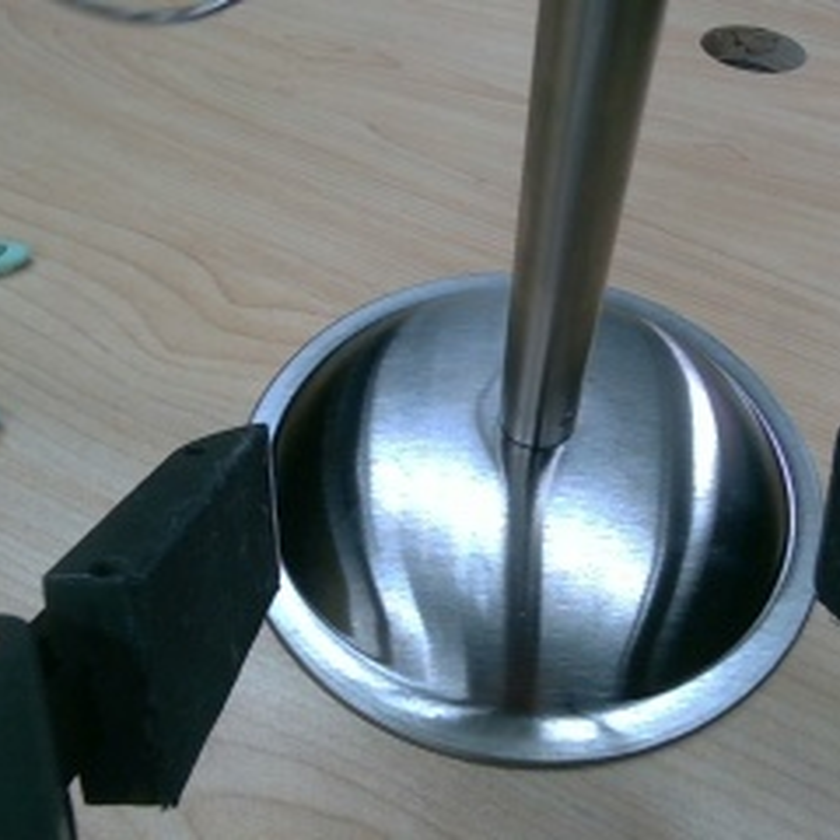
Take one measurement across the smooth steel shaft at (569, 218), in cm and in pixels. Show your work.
Physical span ~ 1.6 cm
Endpoints: (522, 209), (614, 227)
Apparent span = sqrt((614 - 522)**2 + (227 - 209)**2) = 94 px
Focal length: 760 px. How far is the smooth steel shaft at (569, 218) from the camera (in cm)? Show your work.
Depth = focal length * physical span / apparent span = 760 * 1.6 / 94 = 12.9 cm
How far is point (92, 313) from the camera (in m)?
0.227
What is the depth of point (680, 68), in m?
0.341
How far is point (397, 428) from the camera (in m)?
0.193
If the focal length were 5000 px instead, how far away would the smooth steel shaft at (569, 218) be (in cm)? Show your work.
Depth = focal length * physical span / apparent span = 5000 * 1.6 / 94 = 85.1 cm
